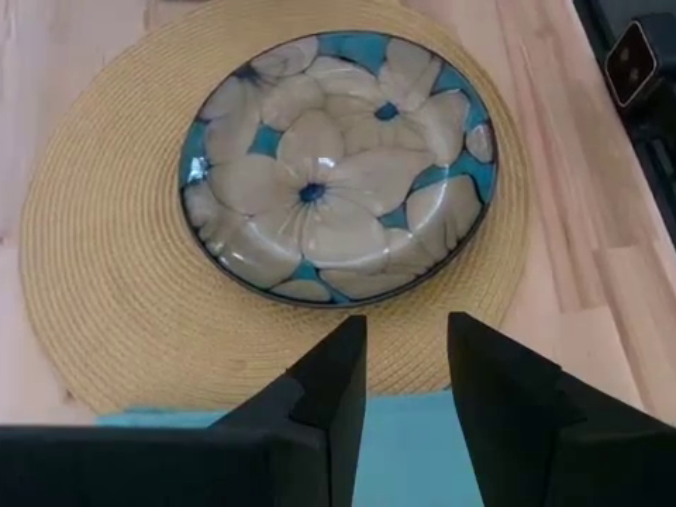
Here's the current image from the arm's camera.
Q: Compare the depth of the spot at x=526, y=358 and the napkin at x=404, y=449. Which is farther?
A: napkin at x=404, y=449
Q: Which one is closer to the lens, the spot at x=321, y=366 or the spot at x=397, y=30, in this image?
A: spot at x=321, y=366
Q: Can you tell if the spot at x=165, y=158 is more than 200 millimeters away from the camera? Yes or no?
A: Yes.
Q: Please tell me the depth of the spot at x=383, y=254 as seen from the camera. Use mm. Just the number.
A: 289
Q: So which is further, the spot at x=402, y=472 or the spot at x=21, y=158?
A: spot at x=21, y=158
Q: Tell me how far it is between the spot at x=526, y=358 and the spot at x=21, y=158. Use mm. Just the number.
A: 425
Q: Can you estimate how far the napkin at x=404, y=449 is from the spot at x=383, y=254 in mm? Just the number.
A: 116
Q: How far would I have to move to get from the spot at x=402, y=472 to the spot at x=165, y=158 in a straight line in mm? Just the number.
A: 277
